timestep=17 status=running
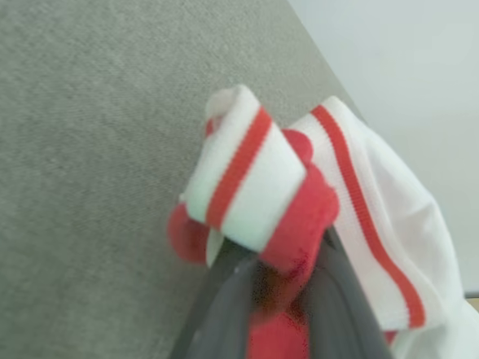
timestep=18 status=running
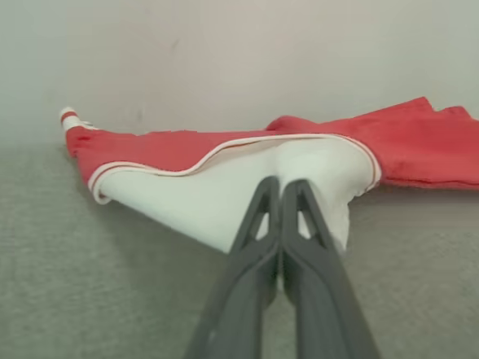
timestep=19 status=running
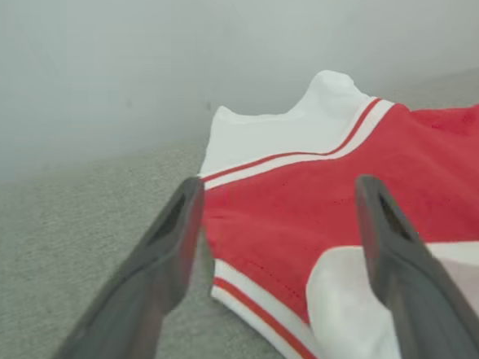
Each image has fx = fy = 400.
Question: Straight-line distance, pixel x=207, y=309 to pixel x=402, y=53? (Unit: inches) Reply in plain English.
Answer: ~20.9 inches

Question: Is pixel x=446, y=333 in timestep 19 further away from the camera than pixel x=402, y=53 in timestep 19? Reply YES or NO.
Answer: NO

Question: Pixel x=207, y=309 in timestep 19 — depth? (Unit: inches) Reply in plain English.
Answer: I'd say 6.3 inches.

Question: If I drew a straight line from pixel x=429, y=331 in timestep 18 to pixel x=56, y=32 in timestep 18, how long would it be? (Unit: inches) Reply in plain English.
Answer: My estimate is 14.8 inches.

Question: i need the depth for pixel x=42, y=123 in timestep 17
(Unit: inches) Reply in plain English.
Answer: Pixel x=42, y=123 in timestep 17 sits about 4.6 inches away.

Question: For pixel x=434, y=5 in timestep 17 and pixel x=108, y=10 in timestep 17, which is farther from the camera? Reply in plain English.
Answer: Pixel x=434, y=5 in timestep 17 is more distant.

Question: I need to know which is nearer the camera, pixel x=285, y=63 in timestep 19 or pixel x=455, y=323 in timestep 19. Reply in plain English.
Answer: Pixel x=455, y=323 in timestep 19 is nearer the lens.

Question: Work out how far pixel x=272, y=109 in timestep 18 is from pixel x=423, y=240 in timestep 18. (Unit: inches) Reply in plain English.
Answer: It comes to 13.9 inches.

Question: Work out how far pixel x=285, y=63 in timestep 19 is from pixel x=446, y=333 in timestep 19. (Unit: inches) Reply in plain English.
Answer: It's about 18.1 inches.

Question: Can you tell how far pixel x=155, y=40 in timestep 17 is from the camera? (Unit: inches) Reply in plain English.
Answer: The depth is 6.2 inches.

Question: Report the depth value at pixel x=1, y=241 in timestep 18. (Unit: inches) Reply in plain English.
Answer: 5.9 inches, roughly.

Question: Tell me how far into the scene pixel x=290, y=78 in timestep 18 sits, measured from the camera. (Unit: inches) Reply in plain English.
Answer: Maybe 20.4 inches.

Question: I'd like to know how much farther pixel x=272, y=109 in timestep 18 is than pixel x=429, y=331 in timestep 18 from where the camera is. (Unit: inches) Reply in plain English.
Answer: 15.0 inches behind.

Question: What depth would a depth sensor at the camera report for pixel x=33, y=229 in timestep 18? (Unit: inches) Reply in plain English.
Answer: Somewhere near 6.3 inches.

